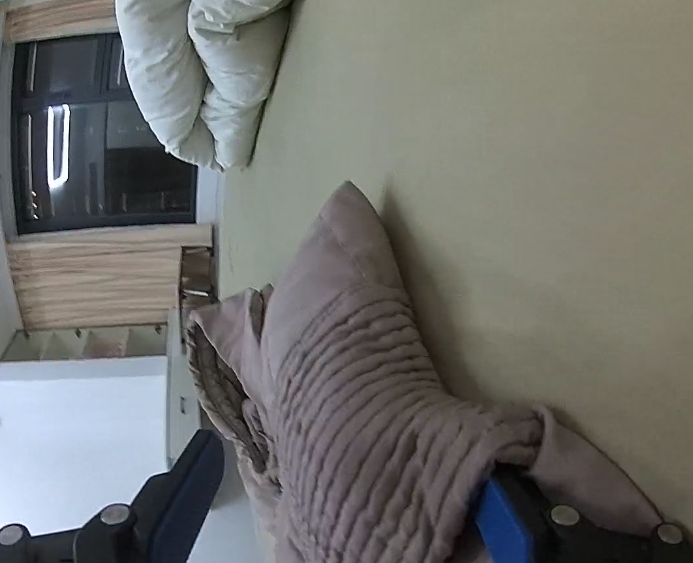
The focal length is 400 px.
**How far back from the spot at pixel (657, 289) is the spot at pixel (360, 410) along the optical axis (meters)?**
About 0.059 meters.

**Estimate, in the real 3D scene, the distance from the spot at pixel (71, 431) to the spot at pixel (657, 289). I need it in meters.**
Somewhere around 2.844 meters.

**camera distance: the spot at pixel (601, 70) less than the spot at pixel (419, 406)? Reply YES or NO.**
YES

**So is the spot at pixel (585, 173) further from the camera than 0.05 meters, would you say? Reply YES or NO.**
YES

**Can you tell me whether the spot at pixel (380, 248) or the spot at pixel (71, 431) is closer to the camera?**
the spot at pixel (380, 248)

**How far off is the spot at pixel (380, 248) from the spot at pixel (601, 70) (meters)?**
0.116 meters

